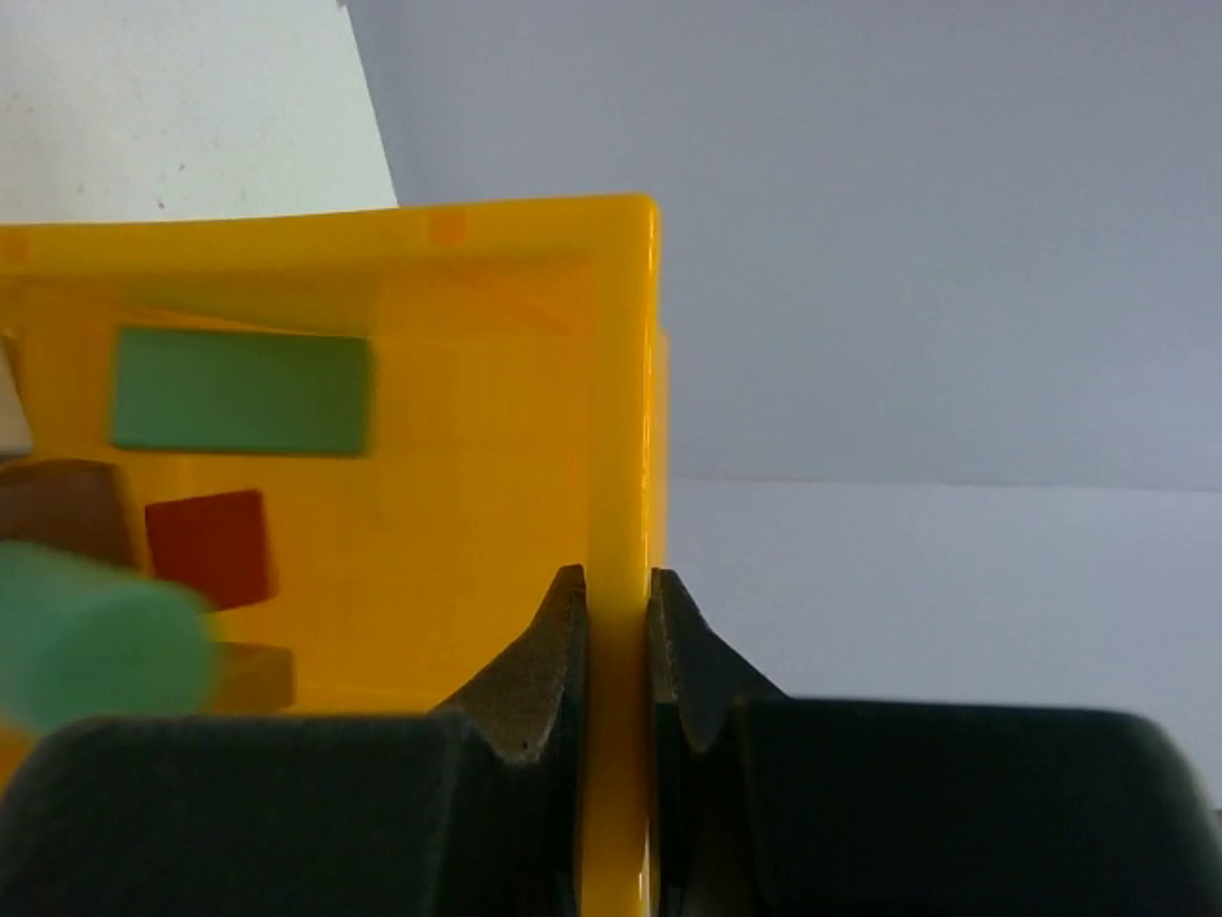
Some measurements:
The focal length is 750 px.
Scanning the photo from top to bottom, which of the green block at (193, 390) or the green cylinder at (100, 640) would you reach last?
the green cylinder

Turn the image upside down: which of the green block at (193, 390) or the red block at (205, 539) would now appear higher?
the red block

Poking the green block at (193, 390) so it moves away from the image's vertical centre line: left or right side?
right

Is the green cylinder at (100, 640) closer to the left or right edge of the photo?
left

If the rule is 'grab the red block at (205, 539) unless it is farther from the camera than the green cylinder at (100, 640)', should the red block at (205, 539) be grabbed?
no

Would the camera flash's light be stronger by the time it reached the green cylinder at (100, 640) than at the red block at (205, 539)?
yes

